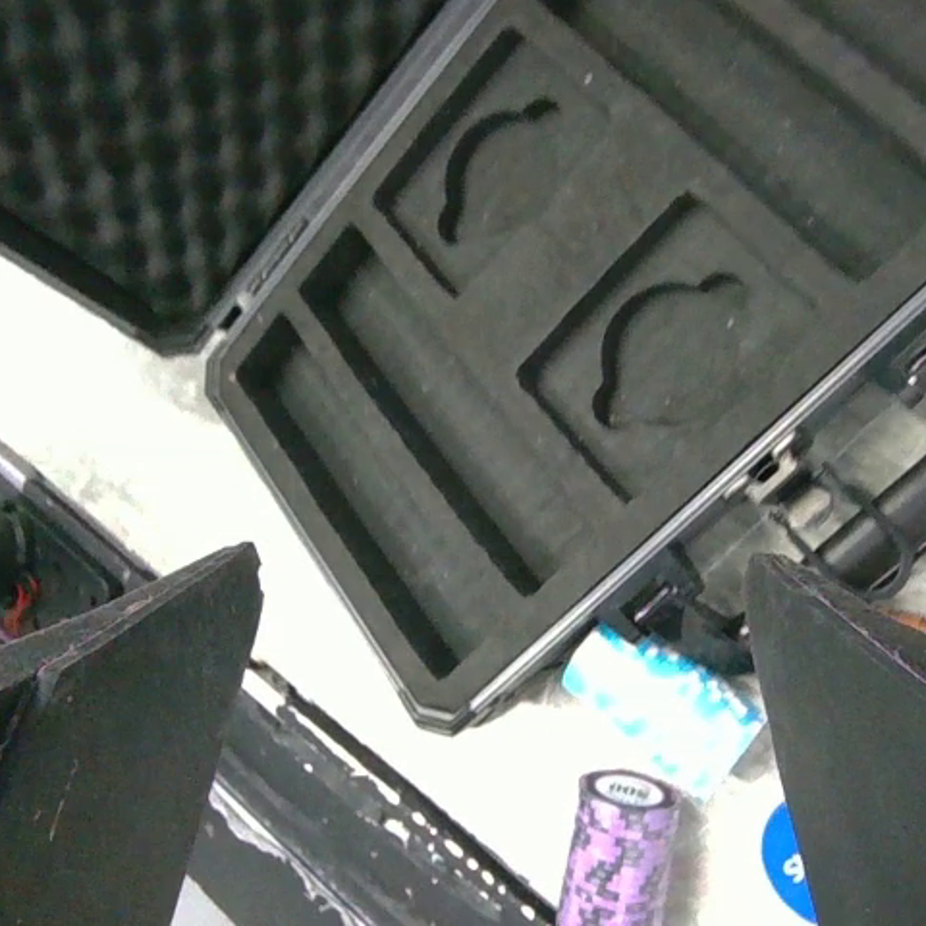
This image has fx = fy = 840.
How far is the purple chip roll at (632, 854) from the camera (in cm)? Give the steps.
Actual size ~ 3.6 cm
Opposite edges: (572, 845), (669, 860)
Size in pixels = sqrt((669 - 572)**2 + (860 - 845)**2) = 98 px
Depth = focal length * actual size / size in pixels = 840 * 3.6 / 98 = 30.9 cm
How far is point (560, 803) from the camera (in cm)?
35.5
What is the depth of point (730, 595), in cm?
32.6
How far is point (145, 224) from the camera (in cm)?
37.8
